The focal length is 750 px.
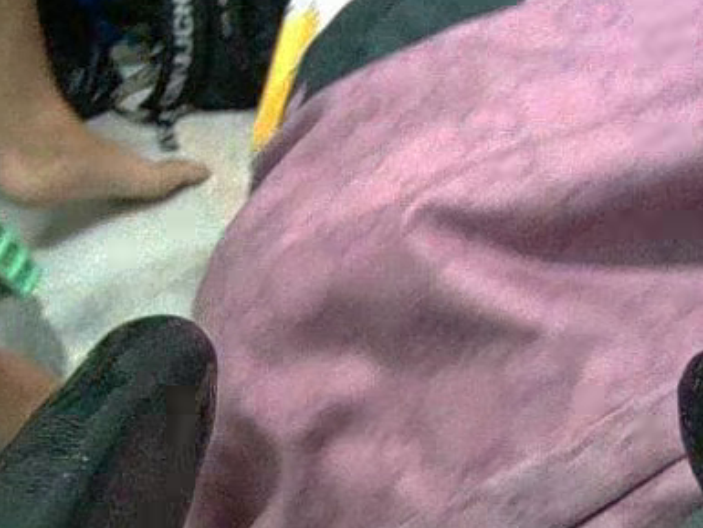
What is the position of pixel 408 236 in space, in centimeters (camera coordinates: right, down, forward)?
(1.2, -0.6, 16.4)

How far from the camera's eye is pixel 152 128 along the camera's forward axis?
1121mm

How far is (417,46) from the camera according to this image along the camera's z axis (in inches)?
8.55

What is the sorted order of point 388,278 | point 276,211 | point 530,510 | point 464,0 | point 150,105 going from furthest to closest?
point 150,105 → point 464,0 → point 276,211 → point 388,278 → point 530,510

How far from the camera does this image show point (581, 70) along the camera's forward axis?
0.178 m

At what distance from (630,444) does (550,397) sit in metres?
0.018

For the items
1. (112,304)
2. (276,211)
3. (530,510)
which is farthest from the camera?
(112,304)

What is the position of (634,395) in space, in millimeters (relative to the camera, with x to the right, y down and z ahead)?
(54, 25, 137)

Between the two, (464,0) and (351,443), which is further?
(464,0)

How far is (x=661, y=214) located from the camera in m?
0.152

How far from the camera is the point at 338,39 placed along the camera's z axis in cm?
29.6

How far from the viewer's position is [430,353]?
0.159 meters

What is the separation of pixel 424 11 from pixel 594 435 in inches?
7.23

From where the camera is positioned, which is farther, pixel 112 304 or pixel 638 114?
pixel 112 304

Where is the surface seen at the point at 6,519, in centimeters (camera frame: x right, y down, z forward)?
(-2.7, 2.0, 5.9)

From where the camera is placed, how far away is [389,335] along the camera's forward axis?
16.5cm

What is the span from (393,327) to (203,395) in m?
0.074

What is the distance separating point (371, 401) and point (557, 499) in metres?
0.048

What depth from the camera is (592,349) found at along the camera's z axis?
0.142m

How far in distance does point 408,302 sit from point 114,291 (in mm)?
791

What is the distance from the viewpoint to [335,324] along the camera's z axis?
0.174m

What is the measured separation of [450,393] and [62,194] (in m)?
0.815

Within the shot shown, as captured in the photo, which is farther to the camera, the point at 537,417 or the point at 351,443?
the point at 351,443
